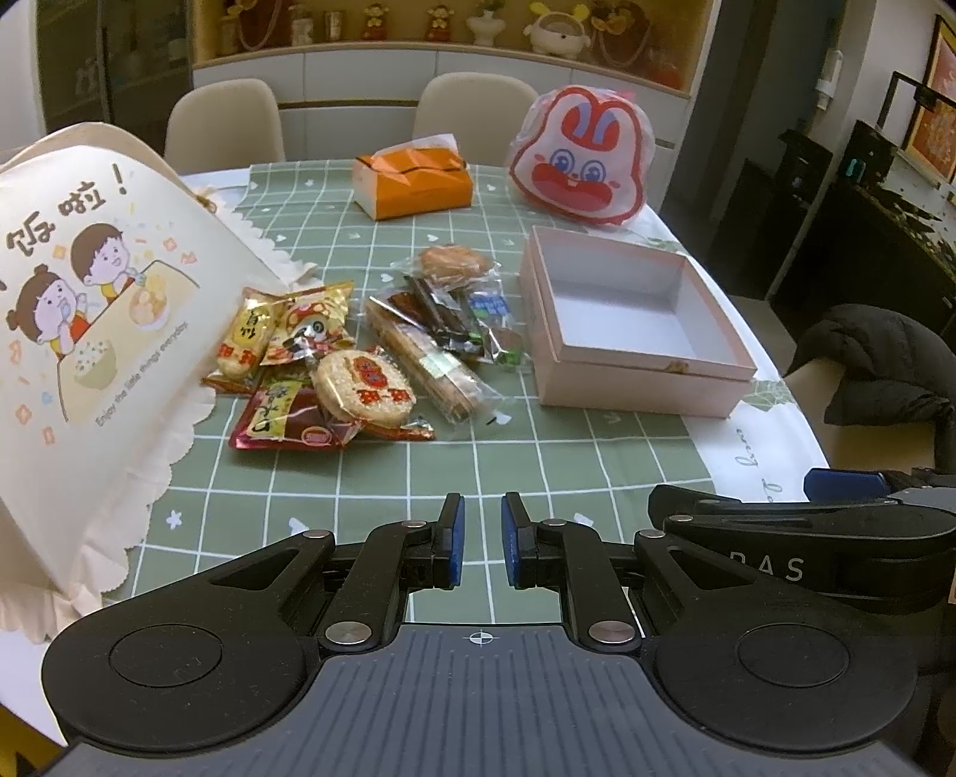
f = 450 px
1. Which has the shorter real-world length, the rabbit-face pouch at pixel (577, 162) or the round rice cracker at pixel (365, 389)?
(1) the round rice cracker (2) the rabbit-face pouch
(1)
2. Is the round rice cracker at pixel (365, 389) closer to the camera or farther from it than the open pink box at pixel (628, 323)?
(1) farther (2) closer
(2)
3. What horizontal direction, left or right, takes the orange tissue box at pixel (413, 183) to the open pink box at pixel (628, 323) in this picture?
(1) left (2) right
(2)
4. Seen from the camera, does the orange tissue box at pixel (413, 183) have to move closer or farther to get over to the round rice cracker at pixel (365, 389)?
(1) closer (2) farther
(1)
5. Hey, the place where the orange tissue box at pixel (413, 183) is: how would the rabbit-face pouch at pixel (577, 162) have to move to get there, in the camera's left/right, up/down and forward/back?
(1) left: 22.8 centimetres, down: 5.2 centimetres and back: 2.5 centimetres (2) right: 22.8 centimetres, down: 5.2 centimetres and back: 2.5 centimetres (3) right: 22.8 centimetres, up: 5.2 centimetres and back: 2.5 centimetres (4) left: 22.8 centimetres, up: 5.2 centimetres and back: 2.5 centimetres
(1)
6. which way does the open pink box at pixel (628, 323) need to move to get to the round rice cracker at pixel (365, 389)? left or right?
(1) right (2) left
(2)
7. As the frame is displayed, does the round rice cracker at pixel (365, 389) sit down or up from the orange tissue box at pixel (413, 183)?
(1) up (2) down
(2)
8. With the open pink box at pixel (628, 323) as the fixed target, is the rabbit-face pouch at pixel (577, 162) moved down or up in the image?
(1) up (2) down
(2)
